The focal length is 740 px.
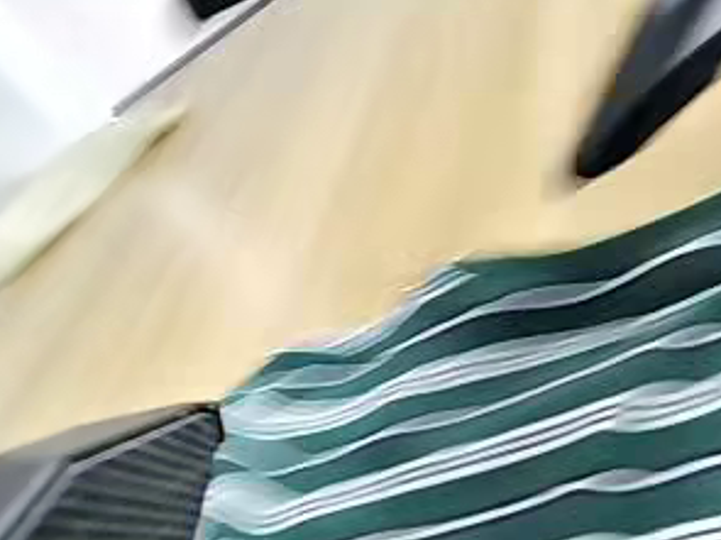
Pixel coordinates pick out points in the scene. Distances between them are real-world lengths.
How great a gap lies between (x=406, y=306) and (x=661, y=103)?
0.152 m

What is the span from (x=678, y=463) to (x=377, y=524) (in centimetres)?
8.8

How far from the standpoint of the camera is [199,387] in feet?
1.109

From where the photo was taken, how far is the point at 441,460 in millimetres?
206

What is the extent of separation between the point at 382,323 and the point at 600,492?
0.397ft

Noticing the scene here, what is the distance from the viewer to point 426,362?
9.47 inches

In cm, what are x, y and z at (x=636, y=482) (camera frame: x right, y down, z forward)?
(6.3, 4.9, 16.0)

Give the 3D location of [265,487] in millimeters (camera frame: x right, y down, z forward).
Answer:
(-32, 73, 249)

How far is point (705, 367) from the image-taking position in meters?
0.169

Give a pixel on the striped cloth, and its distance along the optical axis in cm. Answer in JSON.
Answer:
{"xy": [656, 511], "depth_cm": 15.2}

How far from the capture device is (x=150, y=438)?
0.278 feet

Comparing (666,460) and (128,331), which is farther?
(128,331)

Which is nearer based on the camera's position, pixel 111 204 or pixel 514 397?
pixel 514 397

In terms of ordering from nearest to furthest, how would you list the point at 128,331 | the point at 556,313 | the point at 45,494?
the point at 45,494 < the point at 556,313 < the point at 128,331

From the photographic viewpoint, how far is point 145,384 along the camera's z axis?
14.86 inches

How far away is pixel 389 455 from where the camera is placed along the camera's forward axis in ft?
0.727

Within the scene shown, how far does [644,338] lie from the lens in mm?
188

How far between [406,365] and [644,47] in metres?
0.143
